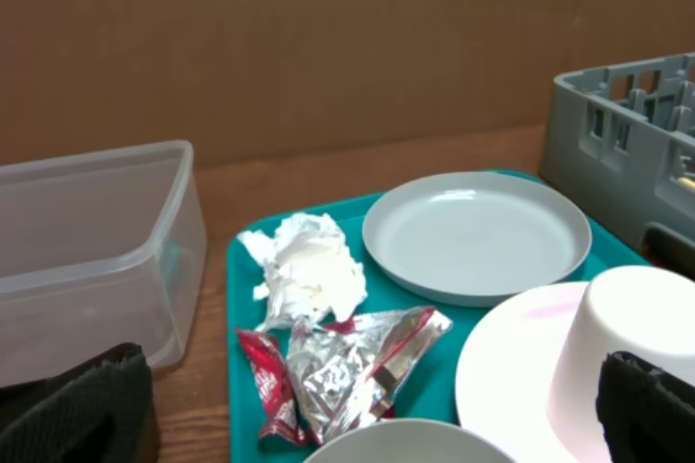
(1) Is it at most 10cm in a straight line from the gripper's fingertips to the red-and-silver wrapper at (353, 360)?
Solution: No.
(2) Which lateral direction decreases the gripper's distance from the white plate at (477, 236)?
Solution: Right.
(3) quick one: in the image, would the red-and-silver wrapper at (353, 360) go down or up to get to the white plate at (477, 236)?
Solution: Up.
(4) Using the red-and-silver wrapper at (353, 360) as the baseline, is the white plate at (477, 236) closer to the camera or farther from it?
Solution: Farther.
